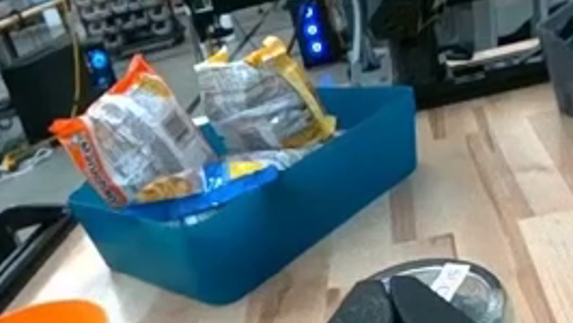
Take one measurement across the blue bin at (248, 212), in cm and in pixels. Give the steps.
Actual span ≈ 27.0 cm
Edges: (107, 264), (413, 136)
Apparent span = √((413 − 107)² + (264 − 136)²) = 332 px
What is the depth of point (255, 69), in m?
0.584
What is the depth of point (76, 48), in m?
4.348
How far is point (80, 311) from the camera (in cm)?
42.8
